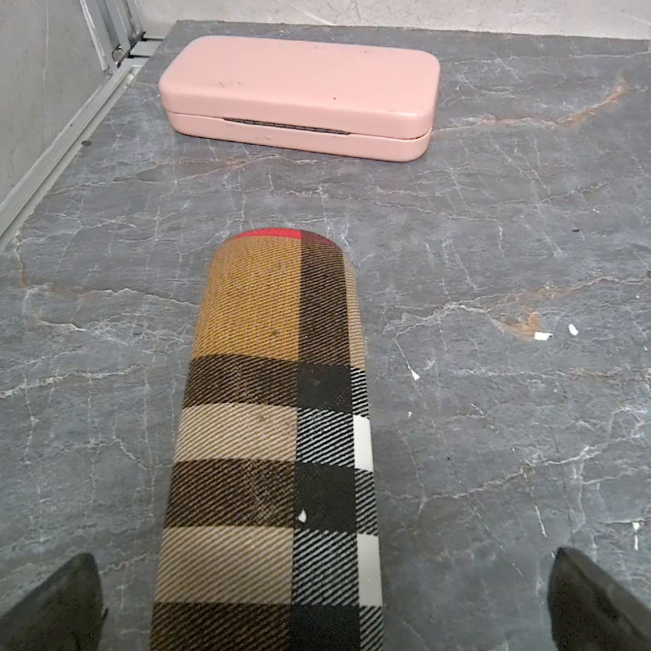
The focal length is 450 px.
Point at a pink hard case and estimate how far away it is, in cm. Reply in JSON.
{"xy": [300, 95], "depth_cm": 24.9}
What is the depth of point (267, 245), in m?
0.17
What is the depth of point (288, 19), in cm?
39.3
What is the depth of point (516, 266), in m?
0.21
